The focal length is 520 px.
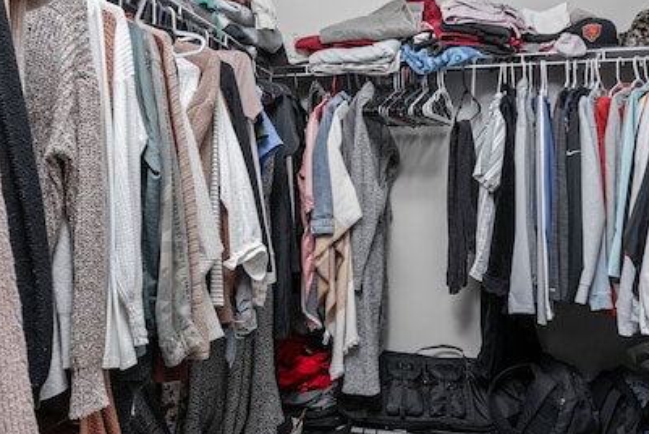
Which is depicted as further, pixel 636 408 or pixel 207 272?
pixel 636 408

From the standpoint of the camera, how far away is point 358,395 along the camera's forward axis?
2.23 meters

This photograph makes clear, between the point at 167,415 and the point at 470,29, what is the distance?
1.80m

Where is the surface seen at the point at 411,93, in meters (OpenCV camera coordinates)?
(0.37, -0.53, 2.15)

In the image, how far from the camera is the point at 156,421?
5.41ft

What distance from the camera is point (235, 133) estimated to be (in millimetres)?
1297

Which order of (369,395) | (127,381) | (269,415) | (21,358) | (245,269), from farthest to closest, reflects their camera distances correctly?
1. (369,395)
2. (269,415)
3. (245,269)
4. (127,381)
5. (21,358)

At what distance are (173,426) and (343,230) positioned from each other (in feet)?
2.94

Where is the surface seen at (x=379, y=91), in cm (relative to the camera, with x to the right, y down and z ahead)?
(24, -56, 226)

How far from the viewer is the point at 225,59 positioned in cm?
144

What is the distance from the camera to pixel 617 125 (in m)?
1.75

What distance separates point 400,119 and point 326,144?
38cm

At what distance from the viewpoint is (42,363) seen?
68 cm

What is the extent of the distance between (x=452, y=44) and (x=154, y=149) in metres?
1.50

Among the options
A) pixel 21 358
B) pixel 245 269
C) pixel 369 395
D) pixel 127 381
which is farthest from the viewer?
pixel 369 395

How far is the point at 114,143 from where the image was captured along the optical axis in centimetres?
88

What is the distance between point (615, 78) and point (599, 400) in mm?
1352

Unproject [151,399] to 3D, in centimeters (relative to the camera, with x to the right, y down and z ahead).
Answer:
(-54, 56, 165)

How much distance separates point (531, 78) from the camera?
2.25 metres

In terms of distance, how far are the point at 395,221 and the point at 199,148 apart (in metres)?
1.48

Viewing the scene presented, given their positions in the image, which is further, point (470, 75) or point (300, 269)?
point (470, 75)

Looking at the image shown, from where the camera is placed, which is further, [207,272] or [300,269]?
[300,269]

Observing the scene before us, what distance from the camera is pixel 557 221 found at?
181 cm
